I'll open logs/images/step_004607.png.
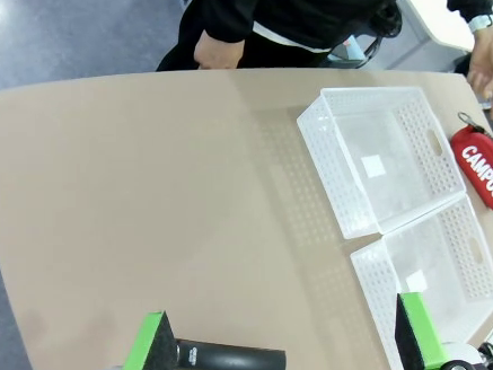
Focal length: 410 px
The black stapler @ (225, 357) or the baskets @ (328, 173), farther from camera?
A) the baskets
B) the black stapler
A

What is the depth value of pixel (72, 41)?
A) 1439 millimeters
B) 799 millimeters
A

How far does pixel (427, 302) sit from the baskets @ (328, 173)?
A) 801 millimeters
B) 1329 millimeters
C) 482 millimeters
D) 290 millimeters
D

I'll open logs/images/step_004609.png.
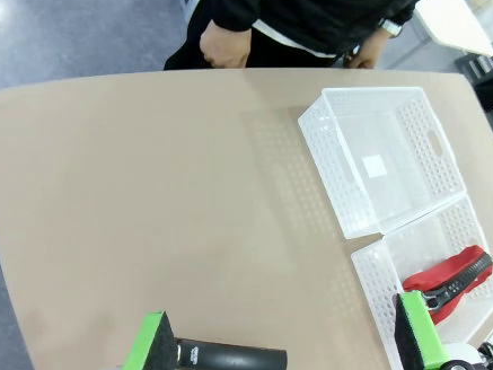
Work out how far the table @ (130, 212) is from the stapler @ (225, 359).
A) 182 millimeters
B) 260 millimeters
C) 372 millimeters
A

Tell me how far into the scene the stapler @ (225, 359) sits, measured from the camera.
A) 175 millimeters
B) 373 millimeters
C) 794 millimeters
B

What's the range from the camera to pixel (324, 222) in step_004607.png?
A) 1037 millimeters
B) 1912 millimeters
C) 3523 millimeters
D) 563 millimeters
D

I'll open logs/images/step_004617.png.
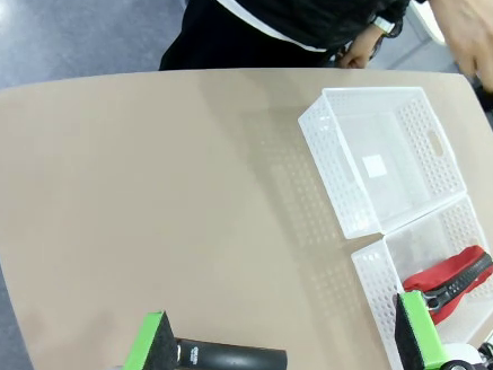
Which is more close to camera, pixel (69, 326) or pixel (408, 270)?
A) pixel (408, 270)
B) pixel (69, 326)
B

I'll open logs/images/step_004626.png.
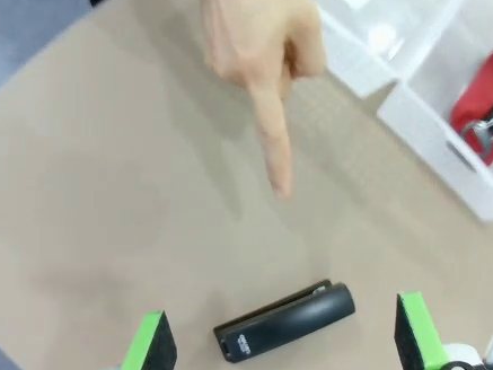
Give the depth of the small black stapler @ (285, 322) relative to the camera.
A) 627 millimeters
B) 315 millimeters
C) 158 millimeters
B

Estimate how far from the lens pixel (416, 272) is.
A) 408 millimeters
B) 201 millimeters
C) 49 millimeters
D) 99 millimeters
A

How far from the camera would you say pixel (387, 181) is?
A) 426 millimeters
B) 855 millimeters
A

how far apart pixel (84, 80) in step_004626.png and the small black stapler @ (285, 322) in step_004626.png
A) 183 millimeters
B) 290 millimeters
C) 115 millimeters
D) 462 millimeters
B

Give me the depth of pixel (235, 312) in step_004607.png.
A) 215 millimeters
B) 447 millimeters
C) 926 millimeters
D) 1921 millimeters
B

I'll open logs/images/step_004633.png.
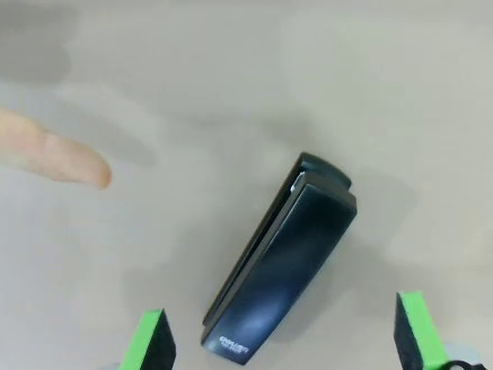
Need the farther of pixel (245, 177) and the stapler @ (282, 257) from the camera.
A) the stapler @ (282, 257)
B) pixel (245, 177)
B

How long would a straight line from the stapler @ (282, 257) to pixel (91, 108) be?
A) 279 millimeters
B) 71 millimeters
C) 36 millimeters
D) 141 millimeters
D

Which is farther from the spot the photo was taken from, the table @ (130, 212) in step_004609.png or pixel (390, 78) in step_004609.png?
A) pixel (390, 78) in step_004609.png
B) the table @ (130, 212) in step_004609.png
A

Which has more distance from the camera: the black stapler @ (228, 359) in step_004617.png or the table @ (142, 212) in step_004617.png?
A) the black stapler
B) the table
B

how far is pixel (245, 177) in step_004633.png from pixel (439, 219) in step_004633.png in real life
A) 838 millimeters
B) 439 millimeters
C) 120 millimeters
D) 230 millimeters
C

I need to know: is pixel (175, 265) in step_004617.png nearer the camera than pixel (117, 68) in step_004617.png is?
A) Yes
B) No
A

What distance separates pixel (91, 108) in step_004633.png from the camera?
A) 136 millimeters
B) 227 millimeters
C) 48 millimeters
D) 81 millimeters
B

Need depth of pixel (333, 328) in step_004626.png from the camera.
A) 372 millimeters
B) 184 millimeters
A

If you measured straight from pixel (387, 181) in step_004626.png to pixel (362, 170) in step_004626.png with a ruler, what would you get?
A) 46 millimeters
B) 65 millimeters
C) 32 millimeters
C

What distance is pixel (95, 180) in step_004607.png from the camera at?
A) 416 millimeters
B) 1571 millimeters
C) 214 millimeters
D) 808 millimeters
A

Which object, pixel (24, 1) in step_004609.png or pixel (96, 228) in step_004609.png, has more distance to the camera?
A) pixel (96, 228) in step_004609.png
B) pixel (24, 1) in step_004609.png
B

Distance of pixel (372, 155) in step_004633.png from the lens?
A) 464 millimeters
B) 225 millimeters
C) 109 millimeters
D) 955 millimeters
B

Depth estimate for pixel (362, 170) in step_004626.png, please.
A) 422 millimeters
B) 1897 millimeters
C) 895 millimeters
A

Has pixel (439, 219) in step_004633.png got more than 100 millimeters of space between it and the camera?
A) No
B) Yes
B

